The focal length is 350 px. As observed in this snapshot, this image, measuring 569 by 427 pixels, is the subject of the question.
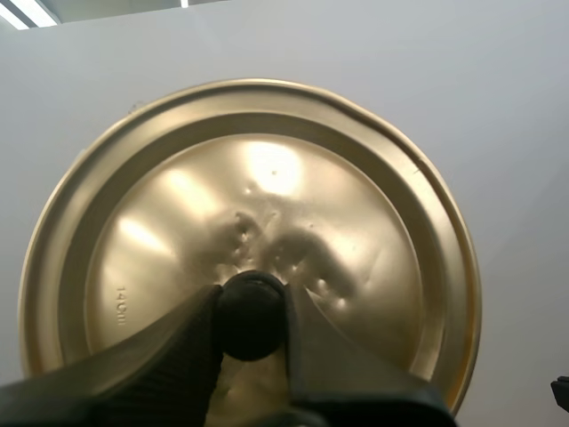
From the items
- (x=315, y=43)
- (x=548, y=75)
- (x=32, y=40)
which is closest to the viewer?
(x=32, y=40)

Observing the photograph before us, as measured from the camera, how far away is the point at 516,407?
558 mm

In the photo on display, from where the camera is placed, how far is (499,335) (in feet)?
1.725

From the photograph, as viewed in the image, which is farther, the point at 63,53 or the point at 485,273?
the point at 485,273

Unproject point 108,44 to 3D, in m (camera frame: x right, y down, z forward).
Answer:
(-0.170, -0.157, 0.319)

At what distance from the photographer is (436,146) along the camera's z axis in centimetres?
44.6

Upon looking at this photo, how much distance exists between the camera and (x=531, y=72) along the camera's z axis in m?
0.462

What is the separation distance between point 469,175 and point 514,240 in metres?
0.131

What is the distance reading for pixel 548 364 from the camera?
1.840 ft

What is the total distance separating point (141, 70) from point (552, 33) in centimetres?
52.0

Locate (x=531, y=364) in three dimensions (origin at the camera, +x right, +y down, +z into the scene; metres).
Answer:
(0.387, 0.245, 0.551)

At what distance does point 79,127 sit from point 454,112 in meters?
0.430

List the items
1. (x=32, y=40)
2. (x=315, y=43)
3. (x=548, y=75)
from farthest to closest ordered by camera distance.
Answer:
(x=548, y=75) → (x=315, y=43) → (x=32, y=40)

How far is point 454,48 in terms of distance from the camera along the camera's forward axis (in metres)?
0.423

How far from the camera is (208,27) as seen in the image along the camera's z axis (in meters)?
0.339

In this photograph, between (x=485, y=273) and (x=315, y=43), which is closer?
(x=315, y=43)

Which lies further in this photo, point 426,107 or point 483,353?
point 483,353

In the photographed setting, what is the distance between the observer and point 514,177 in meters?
0.488

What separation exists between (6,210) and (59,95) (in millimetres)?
117

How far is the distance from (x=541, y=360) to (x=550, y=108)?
1.301 feet

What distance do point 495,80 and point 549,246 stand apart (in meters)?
0.270

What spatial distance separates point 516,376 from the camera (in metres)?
0.548

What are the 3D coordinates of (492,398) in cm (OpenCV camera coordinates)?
(32.1, 29.5, 54.3)
